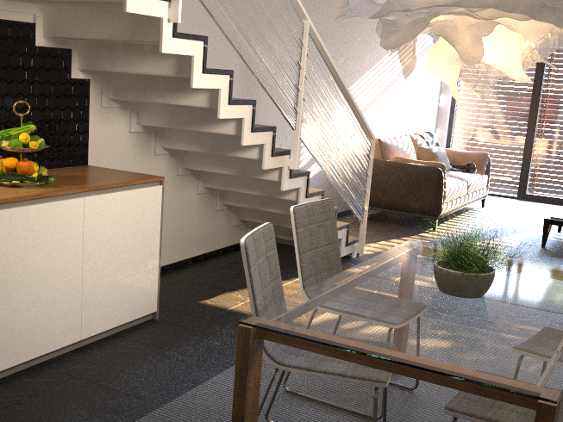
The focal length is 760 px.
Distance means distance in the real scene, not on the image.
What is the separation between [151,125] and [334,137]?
1452 millimetres

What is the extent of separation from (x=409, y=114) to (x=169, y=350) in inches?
270

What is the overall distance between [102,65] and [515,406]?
9.88 feet

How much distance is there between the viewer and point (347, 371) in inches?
111

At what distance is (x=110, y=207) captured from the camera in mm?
4096

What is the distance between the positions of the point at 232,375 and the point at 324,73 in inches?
97.9

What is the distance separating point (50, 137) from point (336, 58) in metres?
4.16

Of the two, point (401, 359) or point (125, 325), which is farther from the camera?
point (125, 325)

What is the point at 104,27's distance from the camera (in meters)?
4.06

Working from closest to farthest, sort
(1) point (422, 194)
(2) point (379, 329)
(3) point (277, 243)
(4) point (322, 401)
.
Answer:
1. (2) point (379, 329)
2. (4) point (322, 401)
3. (3) point (277, 243)
4. (1) point (422, 194)

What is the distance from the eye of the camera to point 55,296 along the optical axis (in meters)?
3.81

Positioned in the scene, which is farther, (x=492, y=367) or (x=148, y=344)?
(x=148, y=344)

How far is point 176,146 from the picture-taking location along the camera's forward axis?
536cm

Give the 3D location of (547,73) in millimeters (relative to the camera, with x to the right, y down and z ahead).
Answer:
(3667, -1898, 10892)

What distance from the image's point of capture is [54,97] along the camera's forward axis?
443cm

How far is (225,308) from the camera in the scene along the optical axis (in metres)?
4.98

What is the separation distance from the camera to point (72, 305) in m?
3.93

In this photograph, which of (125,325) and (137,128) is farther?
(137,128)

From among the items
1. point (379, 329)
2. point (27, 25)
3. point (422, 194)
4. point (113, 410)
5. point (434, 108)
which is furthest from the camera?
point (434, 108)

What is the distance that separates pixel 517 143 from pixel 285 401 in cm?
849

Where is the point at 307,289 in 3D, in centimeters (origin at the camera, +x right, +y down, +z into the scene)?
(10, 31, 296)

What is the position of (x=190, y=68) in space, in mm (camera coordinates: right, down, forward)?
(-490, -769, 4128)

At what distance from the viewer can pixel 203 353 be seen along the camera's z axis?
4147mm
